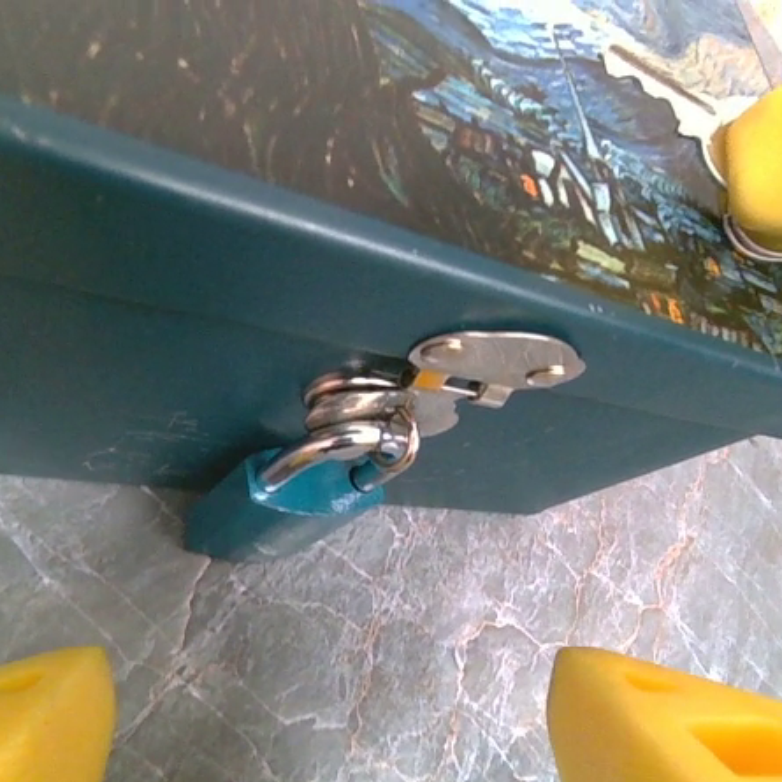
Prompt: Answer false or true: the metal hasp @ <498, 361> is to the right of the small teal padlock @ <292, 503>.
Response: True

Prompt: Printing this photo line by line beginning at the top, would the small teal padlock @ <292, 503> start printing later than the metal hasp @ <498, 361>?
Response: Yes

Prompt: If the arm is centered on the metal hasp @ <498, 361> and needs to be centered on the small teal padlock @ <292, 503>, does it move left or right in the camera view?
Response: Left

